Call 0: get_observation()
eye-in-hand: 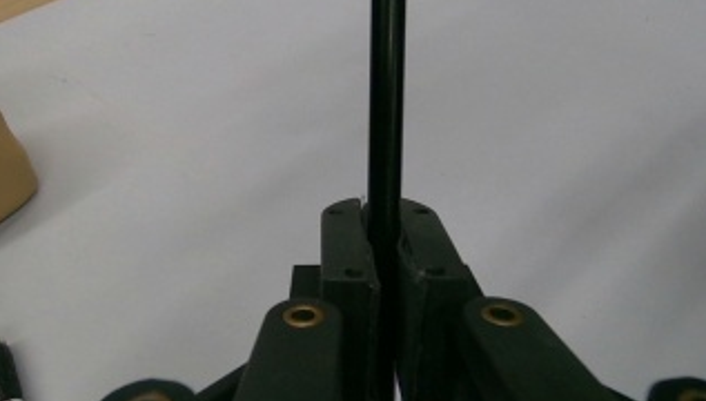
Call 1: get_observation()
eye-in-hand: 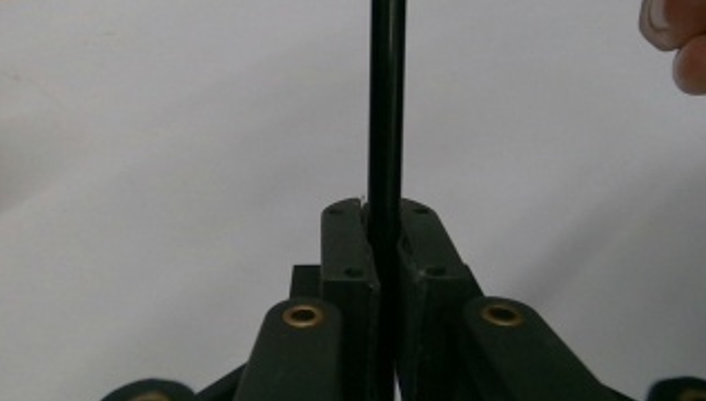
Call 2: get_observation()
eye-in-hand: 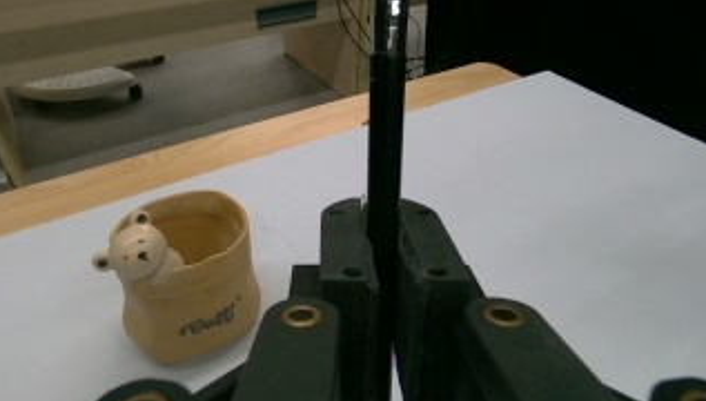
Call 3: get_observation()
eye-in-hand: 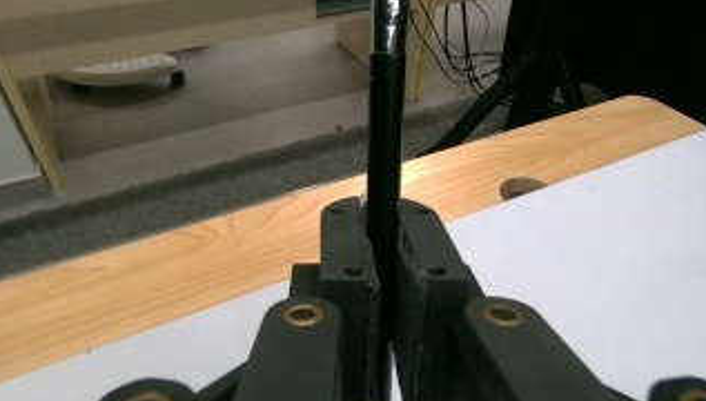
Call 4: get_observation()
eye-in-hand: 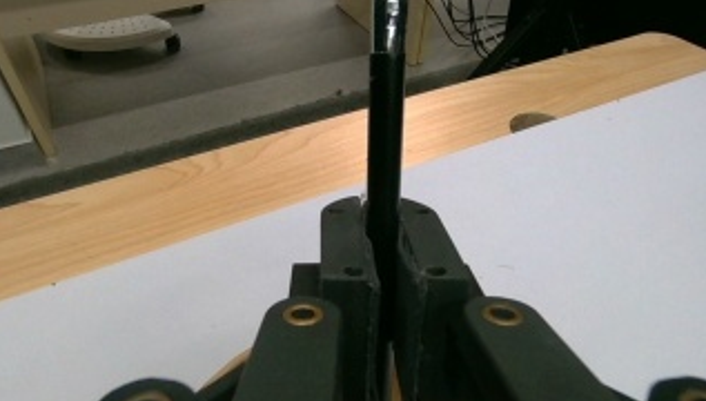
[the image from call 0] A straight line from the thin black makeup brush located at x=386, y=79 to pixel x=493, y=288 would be 135mm long.
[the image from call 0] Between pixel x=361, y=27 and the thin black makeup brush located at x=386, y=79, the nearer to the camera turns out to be the thin black makeup brush located at x=386, y=79.
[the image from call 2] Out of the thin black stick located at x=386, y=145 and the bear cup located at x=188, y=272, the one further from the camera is the bear cup.
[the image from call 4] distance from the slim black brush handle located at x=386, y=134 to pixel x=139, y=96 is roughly 1562mm
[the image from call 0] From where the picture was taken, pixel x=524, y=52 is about 288mm away.
